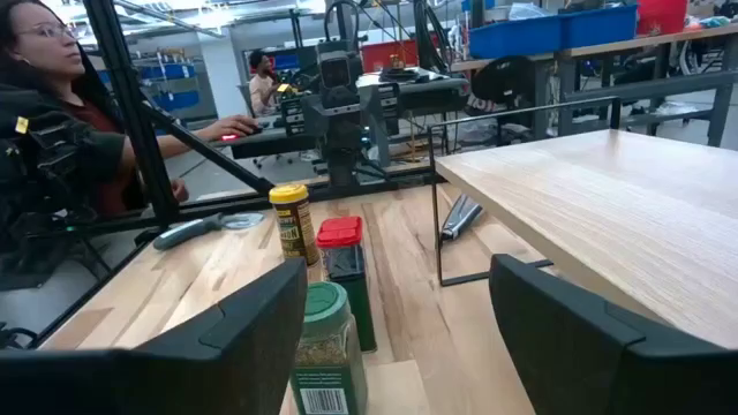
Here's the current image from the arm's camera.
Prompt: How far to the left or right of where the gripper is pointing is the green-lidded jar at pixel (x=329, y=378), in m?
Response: left: 0.03 m

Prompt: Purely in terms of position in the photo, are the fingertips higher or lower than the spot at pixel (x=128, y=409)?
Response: higher

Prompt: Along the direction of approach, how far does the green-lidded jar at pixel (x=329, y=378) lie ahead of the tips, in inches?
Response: approx. 3 in

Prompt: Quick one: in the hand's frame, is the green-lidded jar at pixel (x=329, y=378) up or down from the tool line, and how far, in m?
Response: down: 0.13 m

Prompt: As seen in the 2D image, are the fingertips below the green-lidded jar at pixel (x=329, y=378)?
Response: no

